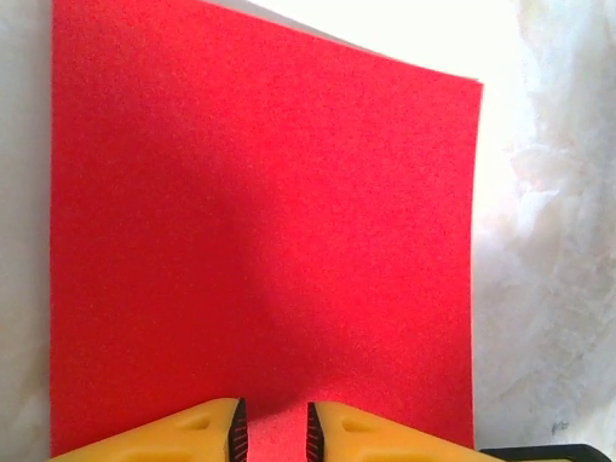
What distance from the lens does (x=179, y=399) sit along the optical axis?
0.274 feet

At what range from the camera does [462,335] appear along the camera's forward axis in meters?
0.135

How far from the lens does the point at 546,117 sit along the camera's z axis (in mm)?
141

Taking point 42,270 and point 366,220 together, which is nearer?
point 42,270

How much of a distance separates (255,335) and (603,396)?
0.198m

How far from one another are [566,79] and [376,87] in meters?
0.077

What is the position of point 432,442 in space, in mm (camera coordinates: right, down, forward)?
(19, 33, 73)

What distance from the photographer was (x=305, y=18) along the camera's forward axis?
0.086 meters

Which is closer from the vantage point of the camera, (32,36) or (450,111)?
(32,36)

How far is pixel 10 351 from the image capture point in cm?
6.6

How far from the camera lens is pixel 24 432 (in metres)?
0.069

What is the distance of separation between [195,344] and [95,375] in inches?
0.69

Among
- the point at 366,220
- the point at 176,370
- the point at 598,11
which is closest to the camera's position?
the point at 176,370

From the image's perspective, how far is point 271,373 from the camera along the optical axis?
3.74 inches

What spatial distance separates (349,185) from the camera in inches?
3.88

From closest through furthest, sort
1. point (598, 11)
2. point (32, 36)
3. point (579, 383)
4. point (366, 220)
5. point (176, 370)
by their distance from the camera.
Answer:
point (32, 36), point (176, 370), point (366, 220), point (598, 11), point (579, 383)

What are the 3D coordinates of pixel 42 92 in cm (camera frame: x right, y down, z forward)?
(-3.6, -1.9, 6.3)

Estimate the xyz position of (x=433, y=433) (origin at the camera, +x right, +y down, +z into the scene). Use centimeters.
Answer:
(3.5, 5.7, 13.4)

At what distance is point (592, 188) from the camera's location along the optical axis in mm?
168

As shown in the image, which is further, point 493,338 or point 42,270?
point 493,338

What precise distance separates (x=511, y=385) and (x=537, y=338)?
1.9 cm

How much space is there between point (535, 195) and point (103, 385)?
0.129 meters

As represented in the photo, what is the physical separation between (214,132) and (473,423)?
0.128 metres
